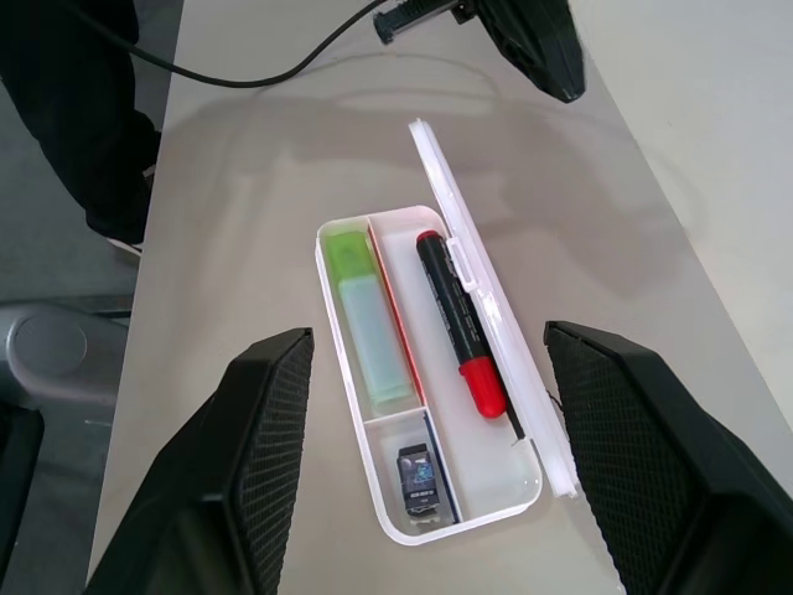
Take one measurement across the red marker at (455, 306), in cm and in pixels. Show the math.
Actual span ~ 12.7 cm
Edge pixels: (428, 230), (494, 416)
Span in the image = sqrt((494 - 428)**2 + (416 - 230)**2) = 197 px
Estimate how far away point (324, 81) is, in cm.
43.1
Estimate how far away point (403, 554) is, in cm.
25.4
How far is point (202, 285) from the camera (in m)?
0.33
